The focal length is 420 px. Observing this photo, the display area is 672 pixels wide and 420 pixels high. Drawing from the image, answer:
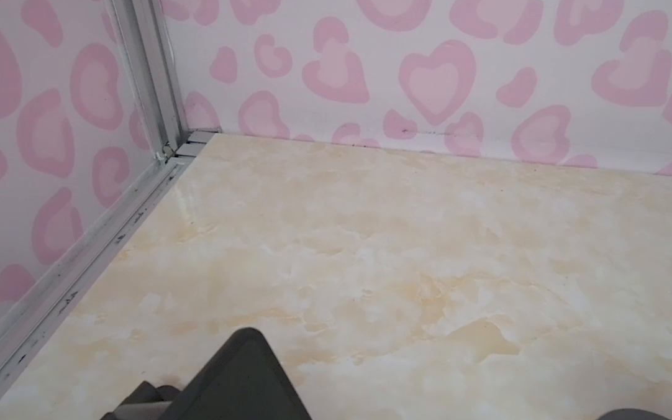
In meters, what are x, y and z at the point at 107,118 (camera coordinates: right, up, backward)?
(-0.225, 0.081, -0.428)

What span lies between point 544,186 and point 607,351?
0.578ft

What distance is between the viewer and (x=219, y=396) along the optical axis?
120 millimetres

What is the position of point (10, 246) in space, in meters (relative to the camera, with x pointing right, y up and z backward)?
(-0.254, -0.029, -0.328)

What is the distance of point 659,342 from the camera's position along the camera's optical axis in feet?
0.811

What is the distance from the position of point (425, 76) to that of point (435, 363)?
0.947 ft

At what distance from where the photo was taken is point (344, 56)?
1.445 feet

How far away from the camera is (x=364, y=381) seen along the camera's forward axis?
22.6cm

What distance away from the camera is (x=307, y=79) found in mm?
459

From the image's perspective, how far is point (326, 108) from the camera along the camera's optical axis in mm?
471

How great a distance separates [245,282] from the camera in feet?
0.948

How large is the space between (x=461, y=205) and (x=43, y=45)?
36.2cm

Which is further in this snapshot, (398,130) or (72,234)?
(398,130)

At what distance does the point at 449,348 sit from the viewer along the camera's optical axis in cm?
24.4

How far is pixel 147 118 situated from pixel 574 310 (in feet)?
1.468

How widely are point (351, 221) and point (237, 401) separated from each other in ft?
0.749

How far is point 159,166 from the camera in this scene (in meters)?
0.470

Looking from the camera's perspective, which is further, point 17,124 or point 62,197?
point 62,197

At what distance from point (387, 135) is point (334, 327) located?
0.872 ft

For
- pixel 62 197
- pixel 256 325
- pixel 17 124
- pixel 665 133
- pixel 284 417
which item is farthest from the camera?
pixel 665 133

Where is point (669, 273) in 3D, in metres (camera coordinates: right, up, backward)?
(0.242, -0.044, -0.295)

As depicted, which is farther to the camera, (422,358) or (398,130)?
(398,130)

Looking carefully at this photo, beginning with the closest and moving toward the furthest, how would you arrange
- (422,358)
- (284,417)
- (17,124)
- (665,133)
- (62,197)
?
1. (284,417)
2. (422,358)
3. (17,124)
4. (62,197)
5. (665,133)
